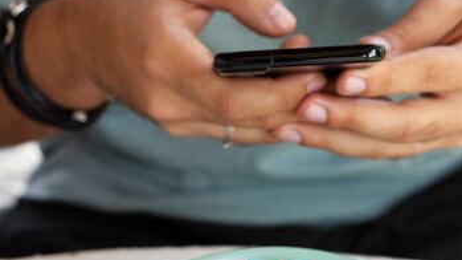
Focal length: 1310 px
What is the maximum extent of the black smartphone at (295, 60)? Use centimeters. 14.0
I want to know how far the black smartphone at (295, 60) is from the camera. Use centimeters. 107.3
